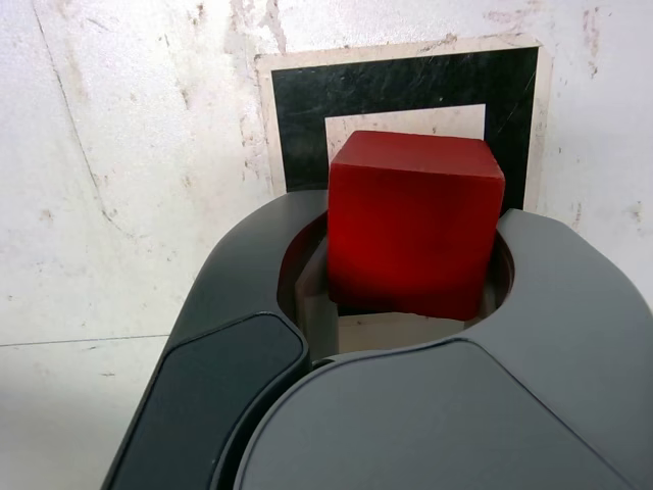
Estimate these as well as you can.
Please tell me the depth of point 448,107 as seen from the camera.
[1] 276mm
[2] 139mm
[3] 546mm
[2]

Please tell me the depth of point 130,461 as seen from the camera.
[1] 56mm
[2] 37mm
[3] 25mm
[1]

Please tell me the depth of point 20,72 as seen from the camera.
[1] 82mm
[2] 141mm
[2]

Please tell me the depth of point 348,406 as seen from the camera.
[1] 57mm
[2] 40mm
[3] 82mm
[1]

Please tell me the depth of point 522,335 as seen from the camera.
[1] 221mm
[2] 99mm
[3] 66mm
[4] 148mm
[3]

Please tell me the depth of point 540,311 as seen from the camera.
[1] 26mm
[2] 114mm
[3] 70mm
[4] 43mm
[3]

